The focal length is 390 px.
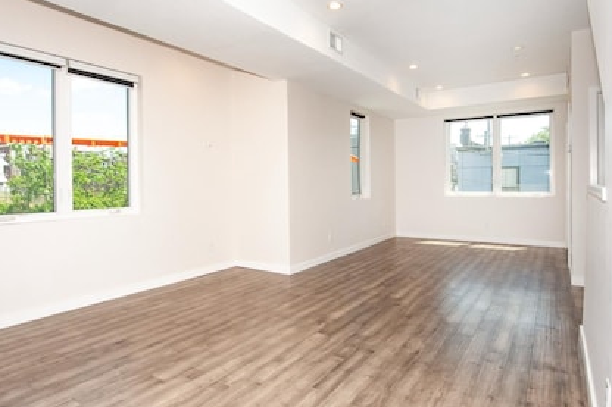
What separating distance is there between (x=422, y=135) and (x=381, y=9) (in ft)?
16.6

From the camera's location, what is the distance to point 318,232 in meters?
6.13

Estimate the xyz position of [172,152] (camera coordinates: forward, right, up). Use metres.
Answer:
(5.00, -1.74, 0.68)

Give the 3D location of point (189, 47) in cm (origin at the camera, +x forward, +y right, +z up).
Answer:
(383, -119, 158)

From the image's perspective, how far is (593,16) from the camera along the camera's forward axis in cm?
222

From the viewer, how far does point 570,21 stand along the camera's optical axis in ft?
14.0

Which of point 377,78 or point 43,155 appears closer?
point 43,155

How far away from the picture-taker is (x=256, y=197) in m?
5.75

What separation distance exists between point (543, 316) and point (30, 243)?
4.91m

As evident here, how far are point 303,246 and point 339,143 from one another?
197cm

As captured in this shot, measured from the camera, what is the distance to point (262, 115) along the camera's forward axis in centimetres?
557

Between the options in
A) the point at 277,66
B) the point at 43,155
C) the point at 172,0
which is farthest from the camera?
the point at 277,66

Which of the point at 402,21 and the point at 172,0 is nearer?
the point at 172,0

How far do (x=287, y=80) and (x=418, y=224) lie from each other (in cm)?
499

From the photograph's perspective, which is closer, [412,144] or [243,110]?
[243,110]

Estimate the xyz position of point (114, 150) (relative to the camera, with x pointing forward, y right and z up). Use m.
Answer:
(4.48, -2.25, 0.63)

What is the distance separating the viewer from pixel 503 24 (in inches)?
172

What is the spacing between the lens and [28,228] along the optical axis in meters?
3.67

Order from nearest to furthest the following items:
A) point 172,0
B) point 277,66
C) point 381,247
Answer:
1. point 172,0
2. point 277,66
3. point 381,247

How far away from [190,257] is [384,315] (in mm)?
2776

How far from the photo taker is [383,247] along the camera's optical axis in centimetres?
755

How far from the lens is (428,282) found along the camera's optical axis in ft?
16.3

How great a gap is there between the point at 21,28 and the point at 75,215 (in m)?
1.86
